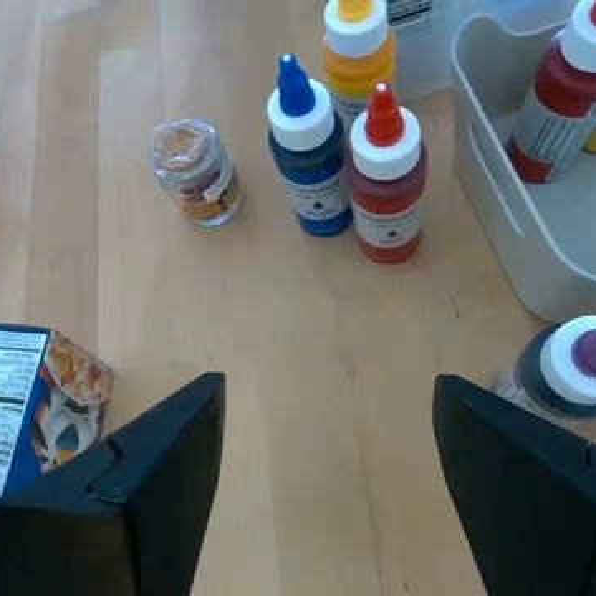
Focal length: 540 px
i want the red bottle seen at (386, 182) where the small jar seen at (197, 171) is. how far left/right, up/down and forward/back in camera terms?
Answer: 8.6 cm left; 1.9 cm up; 5.7 cm forward
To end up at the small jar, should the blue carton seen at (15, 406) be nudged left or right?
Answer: right
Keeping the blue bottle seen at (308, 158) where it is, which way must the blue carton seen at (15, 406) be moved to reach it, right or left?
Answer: right
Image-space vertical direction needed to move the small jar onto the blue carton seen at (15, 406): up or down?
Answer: down
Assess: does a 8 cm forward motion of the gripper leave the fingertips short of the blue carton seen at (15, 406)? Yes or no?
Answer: yes
